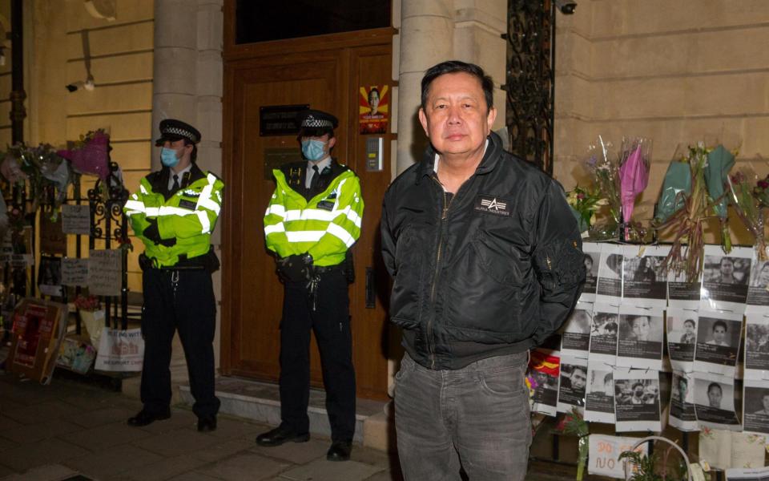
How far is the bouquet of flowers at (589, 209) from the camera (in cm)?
455.9
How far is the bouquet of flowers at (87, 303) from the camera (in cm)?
714.1
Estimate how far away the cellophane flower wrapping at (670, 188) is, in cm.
423.0
